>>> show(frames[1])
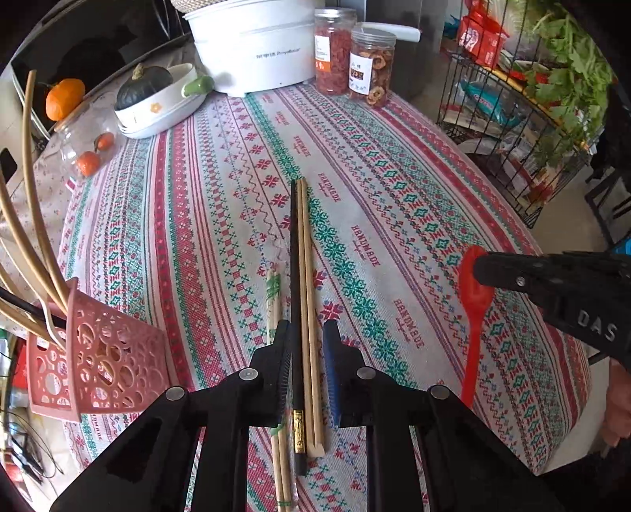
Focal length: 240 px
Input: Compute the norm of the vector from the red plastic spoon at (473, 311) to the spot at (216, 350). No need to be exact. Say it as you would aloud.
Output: eighteen centimetres
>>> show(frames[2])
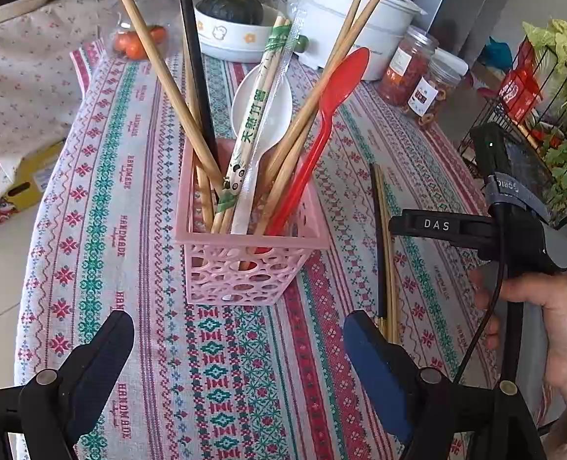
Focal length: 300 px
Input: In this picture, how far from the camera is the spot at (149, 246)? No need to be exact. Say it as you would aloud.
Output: twenty-three centimetres
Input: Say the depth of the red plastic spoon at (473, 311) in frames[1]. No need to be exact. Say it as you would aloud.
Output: eleven centimetres
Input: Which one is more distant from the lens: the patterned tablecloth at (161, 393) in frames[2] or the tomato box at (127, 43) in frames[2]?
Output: the tomato box
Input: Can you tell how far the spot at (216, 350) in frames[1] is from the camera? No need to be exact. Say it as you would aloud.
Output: sixteen centimetres
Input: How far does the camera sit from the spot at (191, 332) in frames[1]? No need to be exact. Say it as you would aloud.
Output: seventeen centimetres
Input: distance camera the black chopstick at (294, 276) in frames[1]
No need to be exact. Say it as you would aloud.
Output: eighteen centimetres
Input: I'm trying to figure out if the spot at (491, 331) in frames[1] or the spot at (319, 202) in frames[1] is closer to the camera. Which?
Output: the spot at (491, 331) in frames[1]
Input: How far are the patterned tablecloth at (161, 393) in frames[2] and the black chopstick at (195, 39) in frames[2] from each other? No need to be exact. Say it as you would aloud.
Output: twenty-two centimetres
